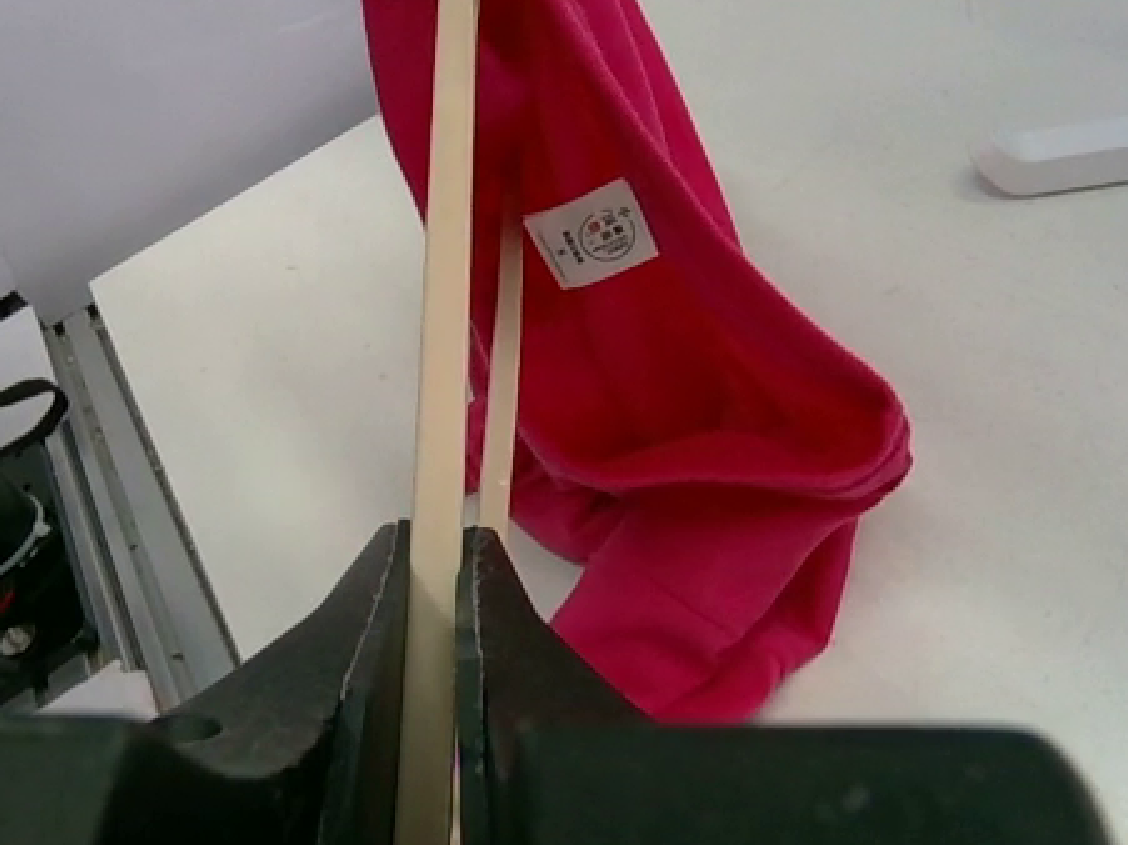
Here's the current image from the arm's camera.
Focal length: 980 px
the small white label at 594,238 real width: 2.6 centimetres
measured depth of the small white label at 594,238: 23.8 centimetres
